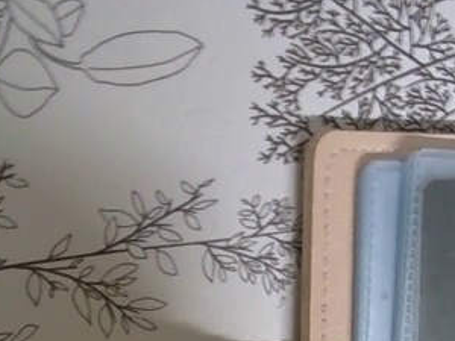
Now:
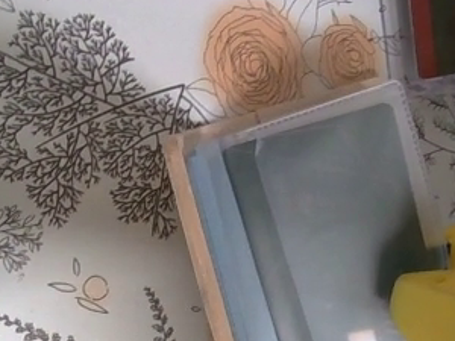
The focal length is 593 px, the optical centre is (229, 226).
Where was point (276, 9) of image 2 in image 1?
out of view
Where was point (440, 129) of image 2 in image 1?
out of view
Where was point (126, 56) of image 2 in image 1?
out of view
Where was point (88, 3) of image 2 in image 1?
out of view
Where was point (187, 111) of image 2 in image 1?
out of view
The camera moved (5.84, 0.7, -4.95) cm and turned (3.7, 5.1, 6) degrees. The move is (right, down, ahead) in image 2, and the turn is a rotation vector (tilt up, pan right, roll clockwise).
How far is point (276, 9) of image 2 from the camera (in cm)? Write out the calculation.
Same point in image 1: out of view, so can't triangulate
Depth ~ 20.3 cm
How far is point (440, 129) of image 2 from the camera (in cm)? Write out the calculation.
Same point in image 1: out of view, so can't triangulate
Depth ~ 24.6 cm
